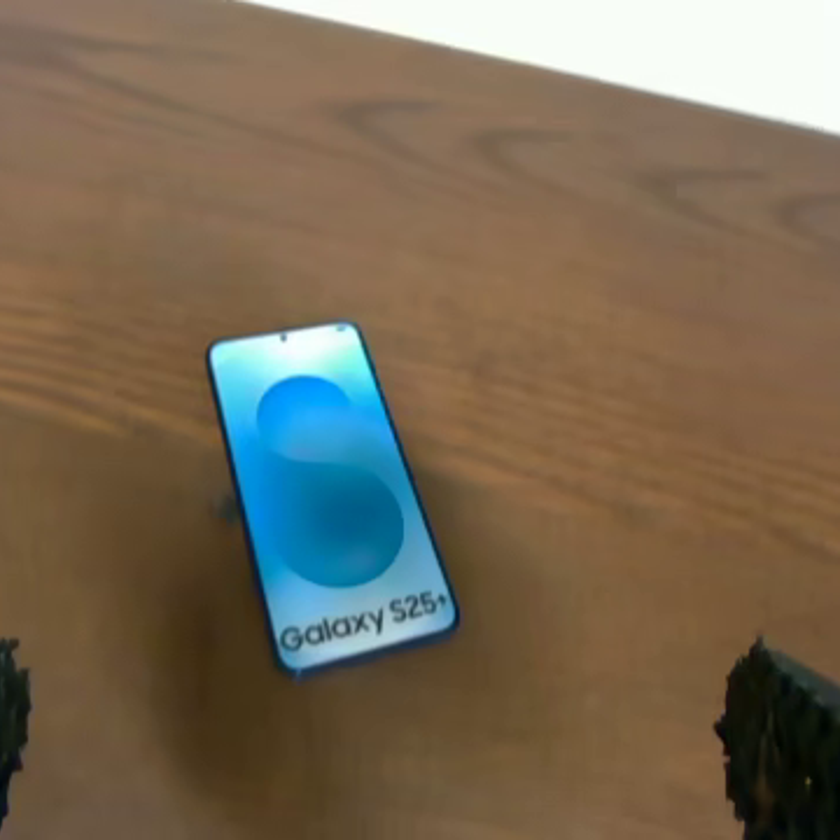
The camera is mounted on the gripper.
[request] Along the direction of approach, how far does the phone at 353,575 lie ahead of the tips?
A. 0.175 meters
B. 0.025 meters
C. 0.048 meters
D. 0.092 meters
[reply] A
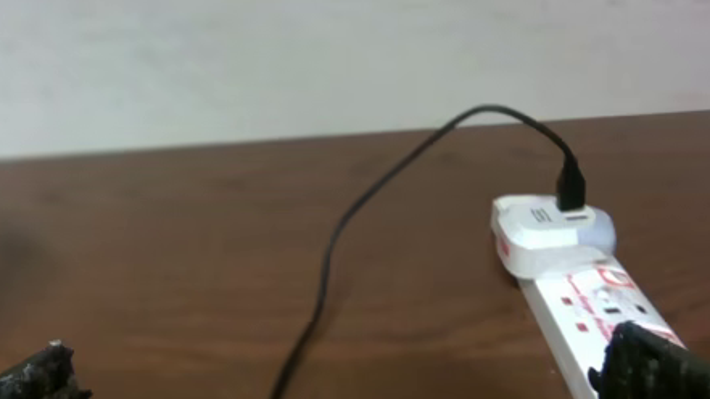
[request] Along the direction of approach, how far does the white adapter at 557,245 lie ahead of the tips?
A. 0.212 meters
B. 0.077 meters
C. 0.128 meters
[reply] A
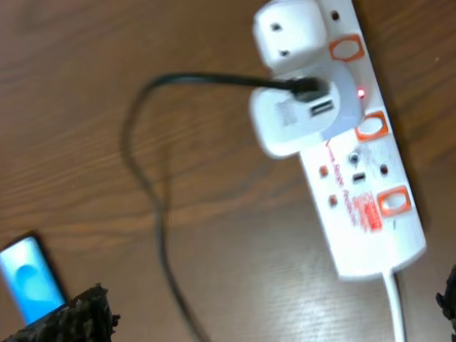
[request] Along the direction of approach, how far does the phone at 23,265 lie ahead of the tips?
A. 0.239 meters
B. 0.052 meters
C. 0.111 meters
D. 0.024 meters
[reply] A
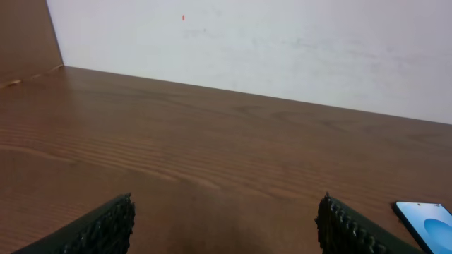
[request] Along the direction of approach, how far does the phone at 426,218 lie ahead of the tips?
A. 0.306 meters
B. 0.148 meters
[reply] B
